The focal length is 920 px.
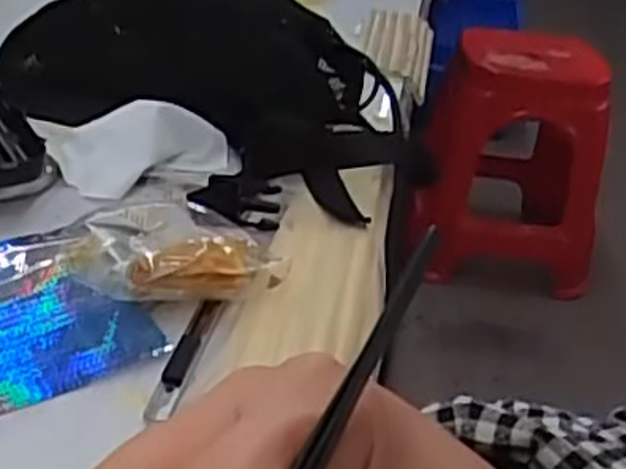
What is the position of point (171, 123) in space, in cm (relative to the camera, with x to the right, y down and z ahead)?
(-9.2, -7.2, 58.8)

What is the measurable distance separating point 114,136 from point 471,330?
143.3 cm

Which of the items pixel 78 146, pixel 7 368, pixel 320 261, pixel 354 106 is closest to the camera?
pixel 7 368

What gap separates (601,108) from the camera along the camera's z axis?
1877 mm

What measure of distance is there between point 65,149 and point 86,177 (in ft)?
0.08

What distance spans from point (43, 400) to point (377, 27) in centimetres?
60.4

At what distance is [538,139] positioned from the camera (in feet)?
6.83

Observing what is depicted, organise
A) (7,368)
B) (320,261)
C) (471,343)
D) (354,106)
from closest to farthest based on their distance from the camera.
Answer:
(7,368) < (320,261) < (354,106) < (471,343)

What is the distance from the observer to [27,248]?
18.18 inches

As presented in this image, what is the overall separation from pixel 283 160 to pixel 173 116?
81 mm

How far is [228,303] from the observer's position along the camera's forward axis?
0.46 meters

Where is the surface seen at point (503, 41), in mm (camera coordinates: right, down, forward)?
(398, -408, 1994)

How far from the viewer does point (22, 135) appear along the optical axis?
53.8 cm

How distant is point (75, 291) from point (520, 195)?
186.9cm

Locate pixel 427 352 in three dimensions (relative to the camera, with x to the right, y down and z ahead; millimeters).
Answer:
(225, 236, 1863)

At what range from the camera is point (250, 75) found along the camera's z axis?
61.5cm

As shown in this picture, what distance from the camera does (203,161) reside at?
60.6cm

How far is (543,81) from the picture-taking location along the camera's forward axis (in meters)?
1.96

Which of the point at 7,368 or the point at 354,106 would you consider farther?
the point at 354,106

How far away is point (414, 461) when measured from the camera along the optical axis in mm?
174

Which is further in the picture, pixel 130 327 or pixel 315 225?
pixel 315 225

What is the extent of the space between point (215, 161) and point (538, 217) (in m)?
1.66

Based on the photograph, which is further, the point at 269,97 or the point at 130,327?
the point at 269,97
